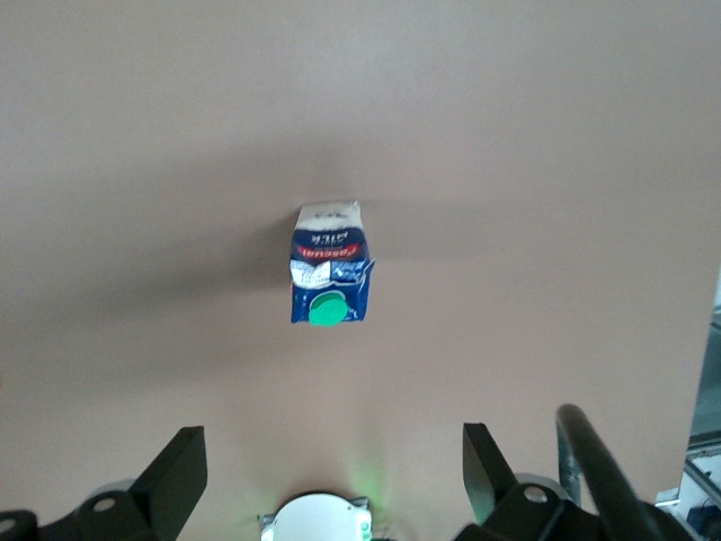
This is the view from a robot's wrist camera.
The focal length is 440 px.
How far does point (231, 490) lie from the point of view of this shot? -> 705 mm
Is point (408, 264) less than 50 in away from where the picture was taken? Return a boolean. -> True
